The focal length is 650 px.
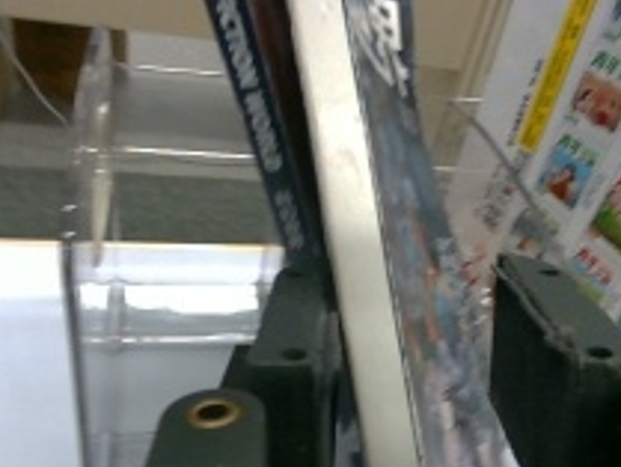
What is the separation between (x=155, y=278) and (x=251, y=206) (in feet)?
4.02

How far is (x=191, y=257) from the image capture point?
382 mm

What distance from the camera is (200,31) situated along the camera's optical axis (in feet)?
4.91

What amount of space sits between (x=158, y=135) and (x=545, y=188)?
174 mm

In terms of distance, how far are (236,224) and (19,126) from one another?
0.64m

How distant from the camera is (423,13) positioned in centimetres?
155.2

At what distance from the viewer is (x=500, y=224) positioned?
0.31 meters

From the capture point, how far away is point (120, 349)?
319 mm

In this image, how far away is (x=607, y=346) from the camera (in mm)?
76

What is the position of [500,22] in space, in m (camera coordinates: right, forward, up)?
(0.472, 1.580, 0.520)

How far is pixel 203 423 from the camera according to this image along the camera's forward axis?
68 mm

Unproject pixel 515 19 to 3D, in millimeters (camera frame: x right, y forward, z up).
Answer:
(87, 268, 90)

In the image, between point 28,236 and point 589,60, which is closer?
point 589,60

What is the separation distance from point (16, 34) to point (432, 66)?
3.474 feet

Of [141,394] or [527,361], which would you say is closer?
[527,361]

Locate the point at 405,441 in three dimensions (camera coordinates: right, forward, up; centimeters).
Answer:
(1.3, 8.3, -2.8)

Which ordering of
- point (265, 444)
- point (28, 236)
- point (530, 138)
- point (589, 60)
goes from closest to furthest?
1. point (265, 444)
2. point (589, 60)
3. point (530, 138)
4. point (28, 236)

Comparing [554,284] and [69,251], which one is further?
[69,251]

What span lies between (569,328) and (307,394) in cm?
3.5

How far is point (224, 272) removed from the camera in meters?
0.38

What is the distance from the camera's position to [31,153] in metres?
1.61

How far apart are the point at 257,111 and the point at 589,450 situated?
6.5 cm

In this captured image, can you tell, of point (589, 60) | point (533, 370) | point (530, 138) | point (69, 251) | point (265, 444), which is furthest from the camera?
point (530, 138)
